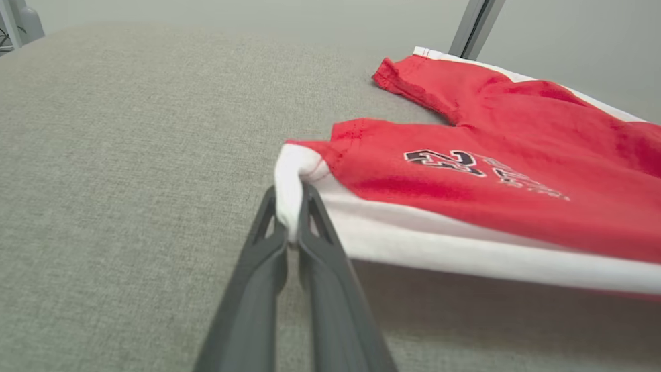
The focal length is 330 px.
Of pixel x=423, y=252 and pixel x=453, y=299, the one farther from the camera is pixel x=453, y=299.
Looking at pixel x=572, y=45 and pixel x=449, y=254, what sits nearer the lens is pixel x=449, y=254.
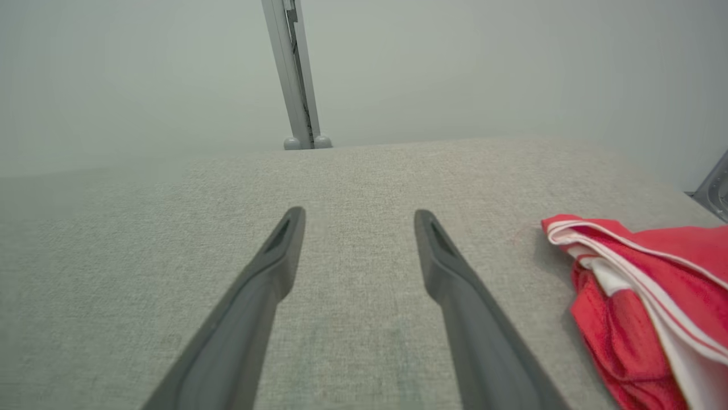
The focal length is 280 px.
Of pixel x=567, y=204 and pixel x=584, y=46, the one farther from the camera is pixel x=584, y=46.
Looking at pixel x=640, y=140 and pixel x=467, y=198, what sits nearer the lens is pixel x=467, y=198.
